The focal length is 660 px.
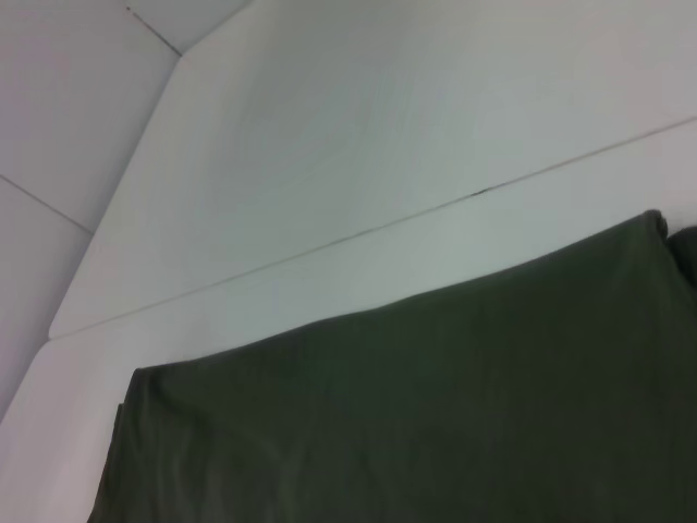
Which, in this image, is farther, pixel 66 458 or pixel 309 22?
pixel 309 22

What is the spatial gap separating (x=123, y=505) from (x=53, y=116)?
2.336 feet

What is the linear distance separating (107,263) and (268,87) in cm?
33.0

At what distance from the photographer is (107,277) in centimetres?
88.8

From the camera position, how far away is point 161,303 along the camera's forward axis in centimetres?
72.8

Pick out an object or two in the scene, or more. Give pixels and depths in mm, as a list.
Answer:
- shirt [435, 403]: 387 mm

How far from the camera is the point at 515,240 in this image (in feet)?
1.360

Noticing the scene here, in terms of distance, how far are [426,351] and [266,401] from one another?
14.7cm

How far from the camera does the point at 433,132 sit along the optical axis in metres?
0.540

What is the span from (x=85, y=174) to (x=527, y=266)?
86.0 cm

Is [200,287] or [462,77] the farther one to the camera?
[200,287]

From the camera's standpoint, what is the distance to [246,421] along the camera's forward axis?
1.644ft

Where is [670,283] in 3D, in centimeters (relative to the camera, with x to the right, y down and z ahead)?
(15.4, 1.0, 32.6)

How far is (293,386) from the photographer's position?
48.4 centimetres

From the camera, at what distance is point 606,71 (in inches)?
17.41

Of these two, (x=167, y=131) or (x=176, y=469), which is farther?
(x=167, y=131)

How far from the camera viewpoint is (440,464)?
14.25 inches

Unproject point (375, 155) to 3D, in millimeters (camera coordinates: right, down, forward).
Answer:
(18, -96, 583)
